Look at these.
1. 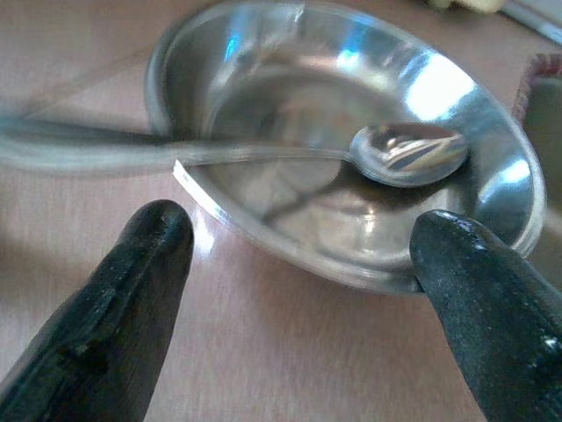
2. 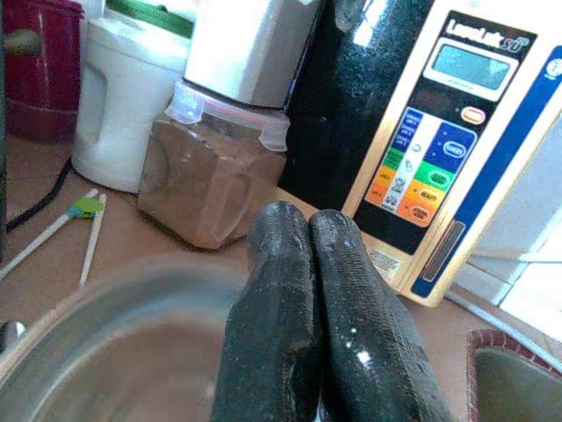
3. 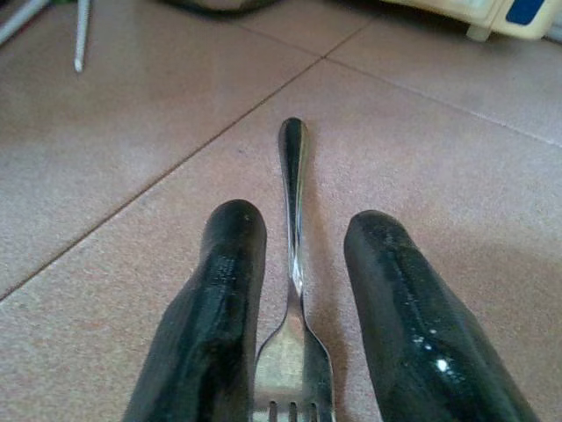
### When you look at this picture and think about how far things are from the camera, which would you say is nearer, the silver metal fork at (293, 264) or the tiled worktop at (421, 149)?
The silver metal fork sits closer.

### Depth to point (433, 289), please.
6.5 cm or so.

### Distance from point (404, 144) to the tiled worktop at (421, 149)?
Best guess: 1.0 cm.

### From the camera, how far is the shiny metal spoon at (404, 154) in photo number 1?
Depth: 16.9 cm.

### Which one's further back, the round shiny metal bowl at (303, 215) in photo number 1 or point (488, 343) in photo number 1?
My answer is the round shiny metal bowl at (303, 215) in photo number 1.

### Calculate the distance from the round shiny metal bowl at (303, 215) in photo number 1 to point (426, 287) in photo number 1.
Looks like 6.4 cm.

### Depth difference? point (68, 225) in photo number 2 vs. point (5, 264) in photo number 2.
by 6.1 cm

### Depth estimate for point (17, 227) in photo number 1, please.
Roughly 12.3 cm from the viewpoint.

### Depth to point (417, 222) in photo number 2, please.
Close to 34.7 cm.

